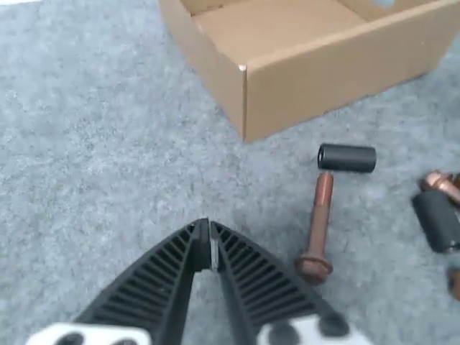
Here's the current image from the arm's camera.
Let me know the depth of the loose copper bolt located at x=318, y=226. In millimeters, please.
The distance between the lens and the loose copper bolt located at x=318, y=226 is 190 mm.
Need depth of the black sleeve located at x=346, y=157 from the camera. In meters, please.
In this image, the depth of the black sleeve located at x=346, y=157 is roughly 0.212 m.
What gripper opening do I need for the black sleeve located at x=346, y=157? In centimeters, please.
In reality, the black sleeve located at x=346, y=157 is 1.8 cm wide.
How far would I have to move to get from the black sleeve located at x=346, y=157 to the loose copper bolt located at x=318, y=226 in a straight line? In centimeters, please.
The black sleeve located at x=346, y=157 and the loose copper bolt located at x=318, y=226 sit about 5.3 cm from each other.
